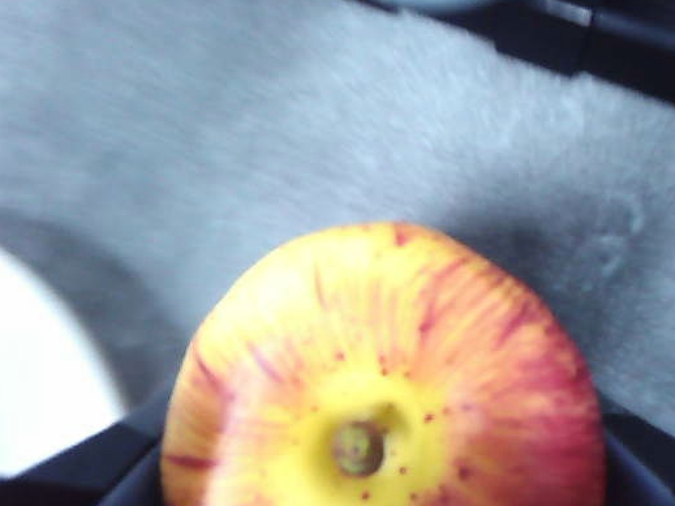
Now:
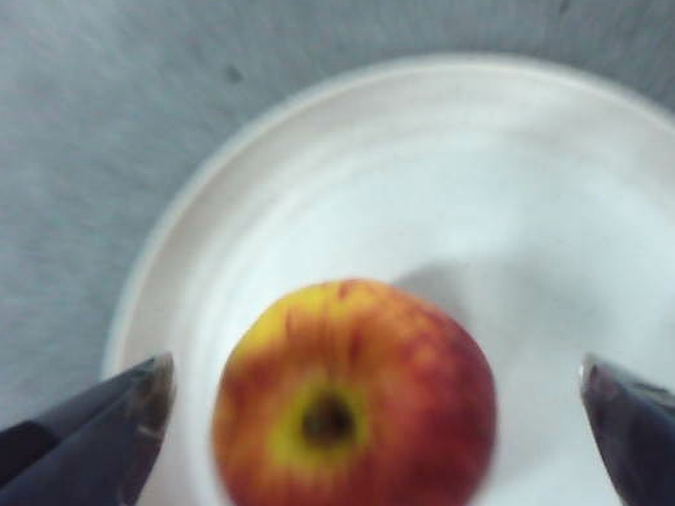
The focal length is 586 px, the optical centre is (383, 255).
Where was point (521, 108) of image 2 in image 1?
out of view
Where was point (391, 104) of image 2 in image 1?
out of view
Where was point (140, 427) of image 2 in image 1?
on the gripper
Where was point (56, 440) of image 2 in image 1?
on the gripper
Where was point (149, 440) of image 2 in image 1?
on the gripper
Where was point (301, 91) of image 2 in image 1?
out of view
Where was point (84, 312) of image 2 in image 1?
out of view
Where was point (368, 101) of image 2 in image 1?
out of view
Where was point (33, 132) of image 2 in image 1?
out of view
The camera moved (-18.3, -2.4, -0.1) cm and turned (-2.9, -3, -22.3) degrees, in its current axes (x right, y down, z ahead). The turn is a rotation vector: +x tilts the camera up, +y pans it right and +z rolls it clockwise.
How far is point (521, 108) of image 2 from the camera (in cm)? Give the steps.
Same point in image 1: out of view, so can't triangulate
Depth by eye ≈ 19.2 cm
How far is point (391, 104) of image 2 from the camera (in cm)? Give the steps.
Same point in image 1: out of view, so can't triangulate
Depth by eye ≈ 20.2 cm
